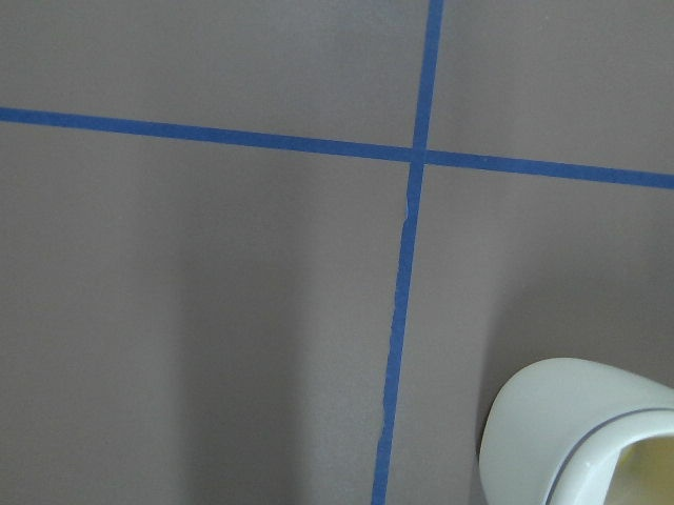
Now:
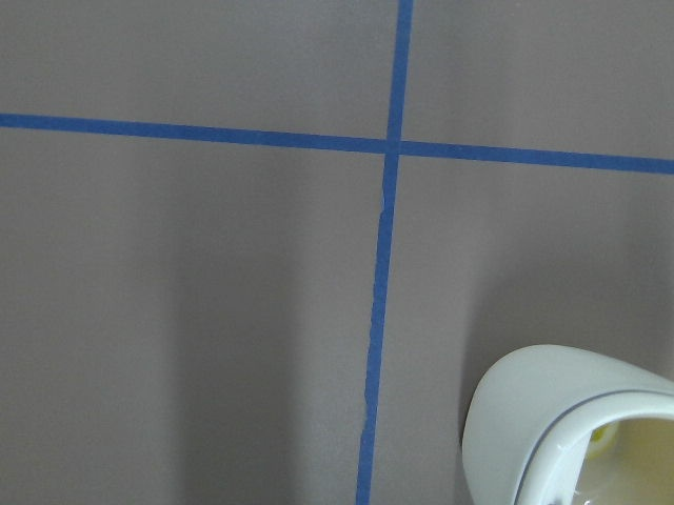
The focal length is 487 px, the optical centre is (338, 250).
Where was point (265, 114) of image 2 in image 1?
[292, 119]
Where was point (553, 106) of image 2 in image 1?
[579, 120]
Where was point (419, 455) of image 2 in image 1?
[435, 463]
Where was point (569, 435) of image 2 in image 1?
[598, 452]
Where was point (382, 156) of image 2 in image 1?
[407, 164]
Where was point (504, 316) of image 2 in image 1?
[525, 327]
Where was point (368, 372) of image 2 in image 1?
[386, 380]
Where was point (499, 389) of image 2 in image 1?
[521, 402]
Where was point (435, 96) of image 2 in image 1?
[462, 106]
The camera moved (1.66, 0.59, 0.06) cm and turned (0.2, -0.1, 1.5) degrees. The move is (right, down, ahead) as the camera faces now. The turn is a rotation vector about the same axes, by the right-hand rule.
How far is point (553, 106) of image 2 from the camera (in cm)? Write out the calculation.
Same point in image 1: (579, 120)
Lens distortion: small
With the camera's turn undone = (579, 120) rotated by (-0.2, 0.1, -1.5) degrees = (576, 115)
Parallax in x = 576 - 553 = 23 px
Pixels from centre = 576 - 338 = 238 px
Depth = (focal length * move right - pixels from centre * move ahead) / parallax = (487 * 1.66 - 238 * 0.06) / 23 = (808.42 - 14.28) / 23 = 794.14 / 23 = 34.5 cm
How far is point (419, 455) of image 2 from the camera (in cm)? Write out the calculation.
Same point in image 1: (435, 463)
Lens distortion: small
With the camera's turn undone = (435, 463) rotated by (-0.2, 0.1, -1.5) degrees = (442, 462)
Parallax in x = 442 - 419 = 23 px
Pixels from centre = 442 - 338 = 104 px
Depth = (focal length * move right - pixels from centre * move ahead) / parallax = (487 * 1.66 - 104 * 0.06) / 23 = (808.42 - 6.24) / 23 = 802.18 / 23 = 34.9 cm
